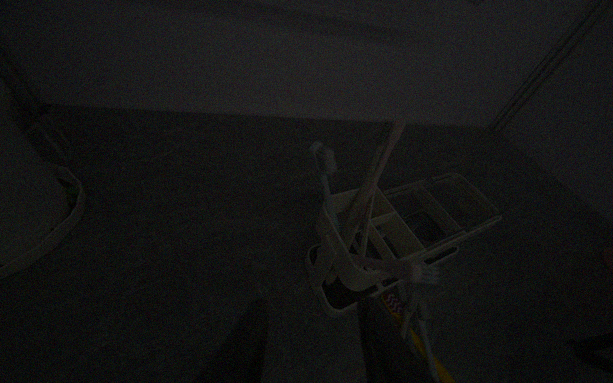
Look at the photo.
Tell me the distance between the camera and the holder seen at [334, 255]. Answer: Roughly 194 mm
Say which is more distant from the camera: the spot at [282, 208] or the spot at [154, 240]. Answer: The spot at [282, 208]
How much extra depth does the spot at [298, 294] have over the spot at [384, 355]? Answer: Roughly 190 mm
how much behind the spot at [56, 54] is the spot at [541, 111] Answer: Roughly 235 mm
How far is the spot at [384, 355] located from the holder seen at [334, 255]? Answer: Roughly 126 mm
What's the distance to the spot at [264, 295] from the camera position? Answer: Roughly 251 mm
